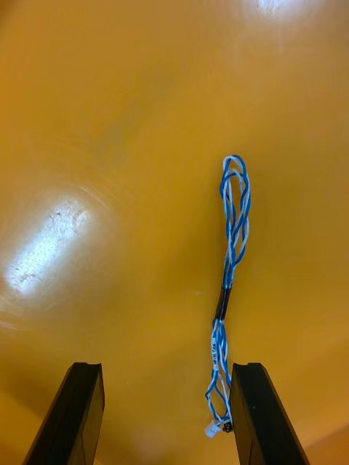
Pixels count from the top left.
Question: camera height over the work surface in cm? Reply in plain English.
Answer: The camera is at 13 centimeters.

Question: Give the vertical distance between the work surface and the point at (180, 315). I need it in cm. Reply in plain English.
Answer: Its height is 0 centimeters.

